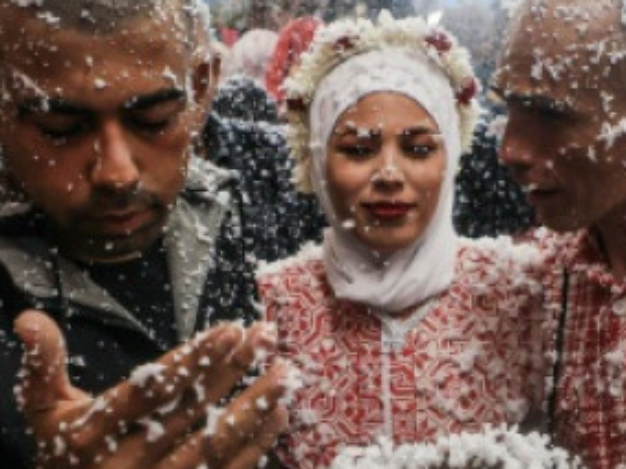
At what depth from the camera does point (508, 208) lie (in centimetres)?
294

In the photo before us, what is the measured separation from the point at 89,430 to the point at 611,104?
33.4 inches

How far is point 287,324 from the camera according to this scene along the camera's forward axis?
1.98m

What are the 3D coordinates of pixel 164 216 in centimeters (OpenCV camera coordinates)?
(-17, -2, 140)

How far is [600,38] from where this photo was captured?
60.3 inches

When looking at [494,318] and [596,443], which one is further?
[494,318]

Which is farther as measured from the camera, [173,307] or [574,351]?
[574,351]

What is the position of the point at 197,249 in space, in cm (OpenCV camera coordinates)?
(-14, 2, 145)

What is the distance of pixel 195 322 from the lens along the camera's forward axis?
55.4 inches

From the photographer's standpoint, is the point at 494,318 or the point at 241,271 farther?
the point at 494,318

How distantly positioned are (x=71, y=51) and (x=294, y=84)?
37.8 inches

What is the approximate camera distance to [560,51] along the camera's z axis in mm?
1546

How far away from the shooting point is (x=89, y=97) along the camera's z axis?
1.30 metres

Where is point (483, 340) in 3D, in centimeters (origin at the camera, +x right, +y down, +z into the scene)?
(28, 18, 193)

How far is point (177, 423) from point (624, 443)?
80 cm

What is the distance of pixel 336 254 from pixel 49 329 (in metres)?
1.03

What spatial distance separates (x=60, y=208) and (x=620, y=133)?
717mm

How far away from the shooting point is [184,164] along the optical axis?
54.5 inches

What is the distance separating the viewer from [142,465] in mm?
1007

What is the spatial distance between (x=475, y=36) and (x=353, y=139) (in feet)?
14.0

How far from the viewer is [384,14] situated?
2223 mm
